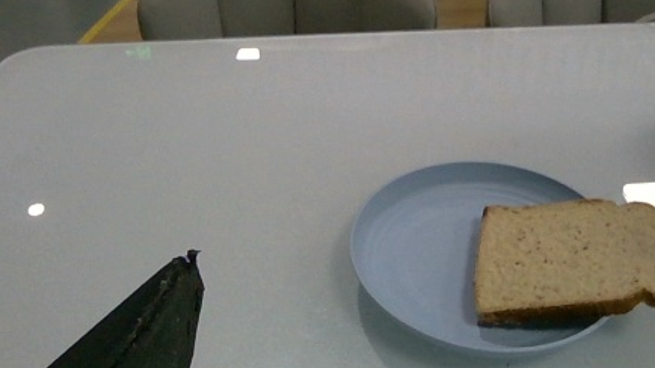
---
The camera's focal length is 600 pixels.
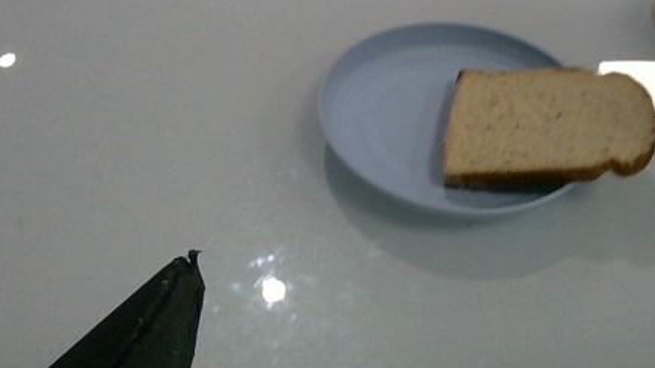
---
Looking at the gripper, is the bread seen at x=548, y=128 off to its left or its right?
Right.
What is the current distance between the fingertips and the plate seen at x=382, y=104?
About 14.1 inches.
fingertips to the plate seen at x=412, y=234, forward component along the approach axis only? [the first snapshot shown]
About 11.5 inches.
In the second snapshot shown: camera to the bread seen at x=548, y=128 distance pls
About 15.5 inches.
